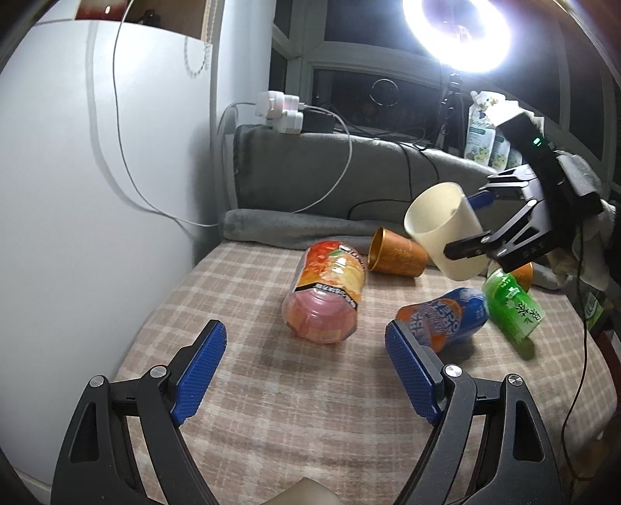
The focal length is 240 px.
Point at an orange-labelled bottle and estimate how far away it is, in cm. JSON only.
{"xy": [326, 291], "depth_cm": 21.1}
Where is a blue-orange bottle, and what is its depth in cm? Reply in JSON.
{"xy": [446, 315], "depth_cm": 21.0}
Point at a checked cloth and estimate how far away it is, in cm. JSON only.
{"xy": [271, 407], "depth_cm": 18.0}
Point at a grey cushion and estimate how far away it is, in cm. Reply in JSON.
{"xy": [330, 175], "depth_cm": 38.8}
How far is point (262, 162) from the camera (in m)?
0.40
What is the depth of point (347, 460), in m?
0.14
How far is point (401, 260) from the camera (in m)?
0.33
